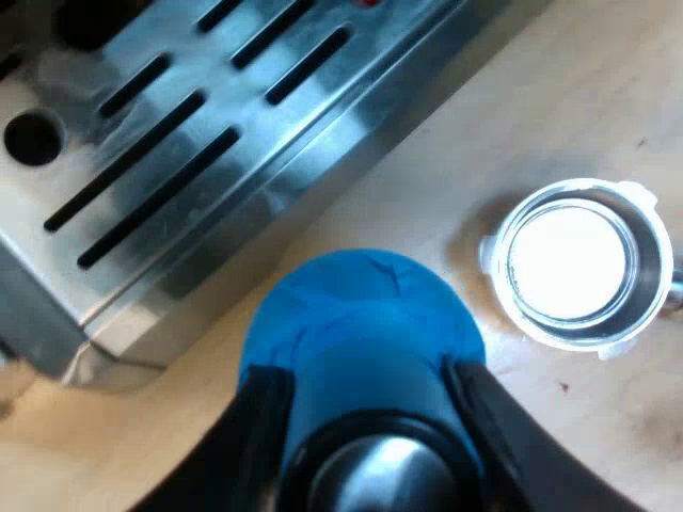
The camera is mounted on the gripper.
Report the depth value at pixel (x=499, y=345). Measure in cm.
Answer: 26.3
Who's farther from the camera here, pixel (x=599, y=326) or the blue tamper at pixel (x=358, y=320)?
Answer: pixel (x=599, y=326)
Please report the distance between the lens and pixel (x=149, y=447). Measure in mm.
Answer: 261
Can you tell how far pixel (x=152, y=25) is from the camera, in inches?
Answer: 8.2
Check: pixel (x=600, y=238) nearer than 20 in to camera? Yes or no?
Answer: yes
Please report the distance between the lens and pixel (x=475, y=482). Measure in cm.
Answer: 8.4
